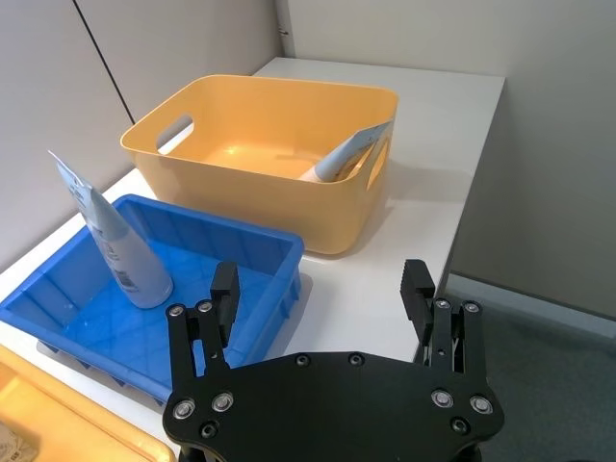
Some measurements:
[INFO] farther-by the point at x=496, y=255 vs the point at x=459, y=382 (inches): 37.4
[INFO] depth to the point at x=502, y=299 (inches): 46.4
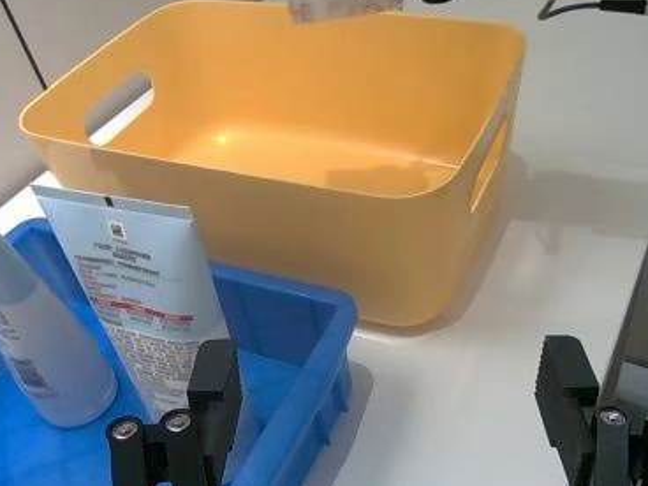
[INFO] depth to the point at x=282, y=155 (inches): 23.4
